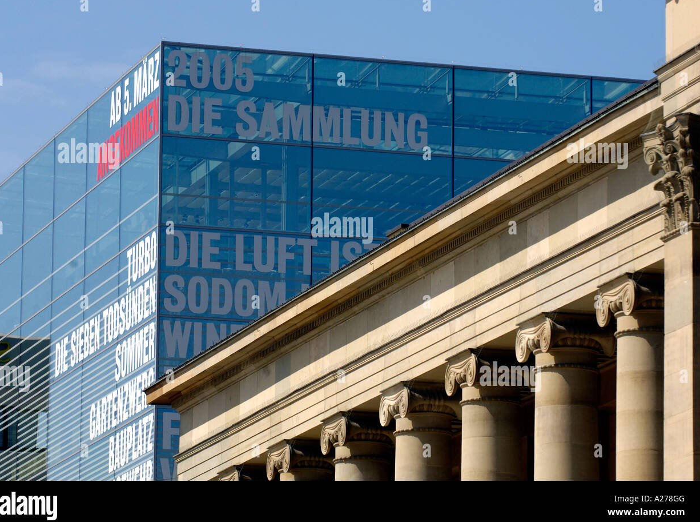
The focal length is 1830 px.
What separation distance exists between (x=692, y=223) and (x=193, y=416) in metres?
35.3

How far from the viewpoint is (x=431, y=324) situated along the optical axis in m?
53.7

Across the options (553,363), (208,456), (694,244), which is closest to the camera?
(694,244)

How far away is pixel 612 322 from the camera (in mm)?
47192

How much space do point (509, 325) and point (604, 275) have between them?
505cm

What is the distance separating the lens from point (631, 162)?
1733 inches

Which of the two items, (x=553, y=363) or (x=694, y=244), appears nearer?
(x=694, y=244)

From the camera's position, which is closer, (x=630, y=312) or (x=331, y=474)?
(x=630, y=312)

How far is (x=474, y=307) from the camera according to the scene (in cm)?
5143

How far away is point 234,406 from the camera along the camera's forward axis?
68.1 metres

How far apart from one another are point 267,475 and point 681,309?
27.8 meters

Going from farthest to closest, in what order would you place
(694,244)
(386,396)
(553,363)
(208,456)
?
(208,456), (386,396), (553,363), (694,244)

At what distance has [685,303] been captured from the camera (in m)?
40.3

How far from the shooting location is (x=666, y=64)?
41830 mm

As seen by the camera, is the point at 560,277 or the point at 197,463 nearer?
the point at 560,277

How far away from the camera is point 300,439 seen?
63233 millimetres

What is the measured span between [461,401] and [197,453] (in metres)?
21.0

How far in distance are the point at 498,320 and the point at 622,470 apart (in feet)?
26.3

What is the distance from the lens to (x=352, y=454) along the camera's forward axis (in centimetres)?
5952

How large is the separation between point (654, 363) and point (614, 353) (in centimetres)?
528

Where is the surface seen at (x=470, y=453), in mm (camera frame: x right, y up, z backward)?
(3384, -5375, -51189)

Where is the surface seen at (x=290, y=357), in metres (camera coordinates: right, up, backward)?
(-2.07, -3.35, -63.41)
